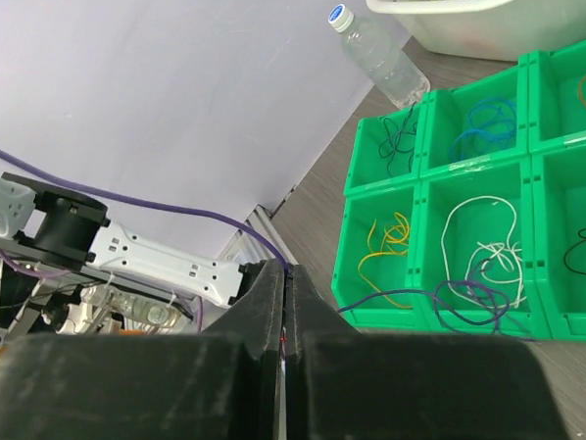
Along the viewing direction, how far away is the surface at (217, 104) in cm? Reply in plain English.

Looking through the camera, the surface at (217, 104) is about 72.3cm away.

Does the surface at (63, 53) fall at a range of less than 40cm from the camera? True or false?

false

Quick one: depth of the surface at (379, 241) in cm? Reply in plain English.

In camera coordinates, the surface at (379, 241) has a depth of 55.1cm.

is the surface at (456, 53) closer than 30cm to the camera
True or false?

false

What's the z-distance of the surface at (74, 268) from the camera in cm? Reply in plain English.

The distance from the camera to the surface at (74, 268) is 46.2cm.

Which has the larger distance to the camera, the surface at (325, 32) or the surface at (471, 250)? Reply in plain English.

Of the surface at (325, 32) and the surface at (471, 250), the one with the larger depth is the surface at (325, 32).

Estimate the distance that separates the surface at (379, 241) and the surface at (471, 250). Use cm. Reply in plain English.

The actual distance between the surface at (379, 241) and the surface at (471, 250) is close to 12.8cm.

